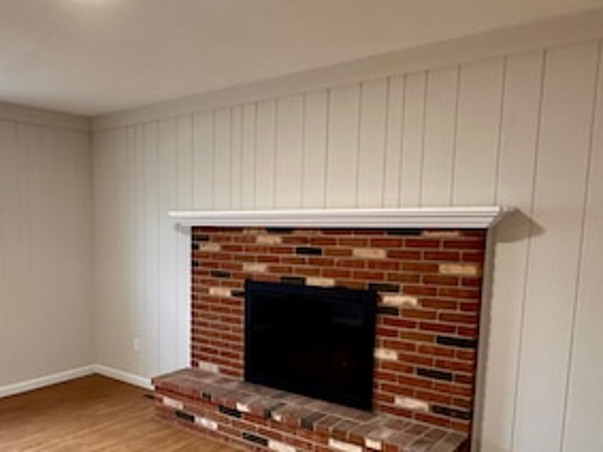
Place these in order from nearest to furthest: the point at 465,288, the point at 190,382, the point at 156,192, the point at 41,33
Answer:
the point at 41,33 < the point at 465,288 < the point at 190,382 < the point at 156,192

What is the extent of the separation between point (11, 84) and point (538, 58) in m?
3.07

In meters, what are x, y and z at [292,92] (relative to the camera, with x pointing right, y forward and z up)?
(-0.10, 3.89, 0.83)

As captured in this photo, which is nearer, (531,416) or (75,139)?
(531,416)

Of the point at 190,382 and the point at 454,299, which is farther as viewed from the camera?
the point at 190,382

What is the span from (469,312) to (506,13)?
142 centimetres

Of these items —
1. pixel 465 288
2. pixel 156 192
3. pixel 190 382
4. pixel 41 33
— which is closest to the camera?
pixel 41 33

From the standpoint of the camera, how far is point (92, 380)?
4812 mm

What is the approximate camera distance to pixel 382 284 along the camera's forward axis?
3472 mm

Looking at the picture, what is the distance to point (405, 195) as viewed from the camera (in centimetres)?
351

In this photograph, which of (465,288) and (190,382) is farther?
(190,382)

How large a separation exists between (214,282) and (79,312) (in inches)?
62.7

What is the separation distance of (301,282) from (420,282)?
768 mm

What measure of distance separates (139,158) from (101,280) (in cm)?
120

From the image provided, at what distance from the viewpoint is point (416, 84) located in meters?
3.48

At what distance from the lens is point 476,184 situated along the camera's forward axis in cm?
330

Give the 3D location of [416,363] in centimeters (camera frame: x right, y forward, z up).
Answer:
(61, 336, -79)

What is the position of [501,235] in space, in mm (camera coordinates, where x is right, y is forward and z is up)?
(980, 3232, -76)

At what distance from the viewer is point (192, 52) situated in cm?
322

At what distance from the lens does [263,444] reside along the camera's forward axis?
11.3 ft

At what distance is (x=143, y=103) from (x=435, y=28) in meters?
2.31

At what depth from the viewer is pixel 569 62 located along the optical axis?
309 centimetres

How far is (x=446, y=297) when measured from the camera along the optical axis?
328 centimetres
